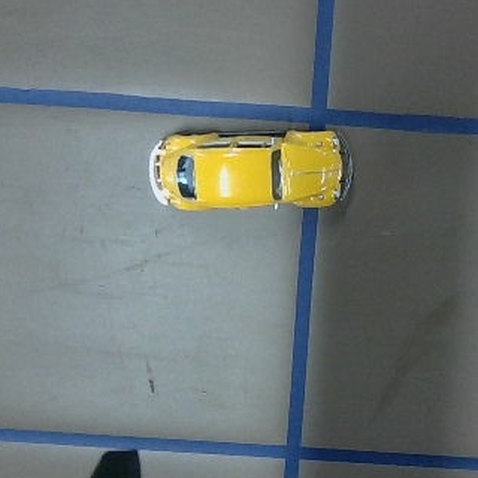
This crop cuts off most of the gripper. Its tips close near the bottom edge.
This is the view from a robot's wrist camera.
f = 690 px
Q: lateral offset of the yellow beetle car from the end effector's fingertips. 65 millimeters to the left, roughly.
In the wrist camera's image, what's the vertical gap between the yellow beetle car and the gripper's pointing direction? Around 55 millimeters up, I think.
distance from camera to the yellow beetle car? The depth is 412 millimeters.
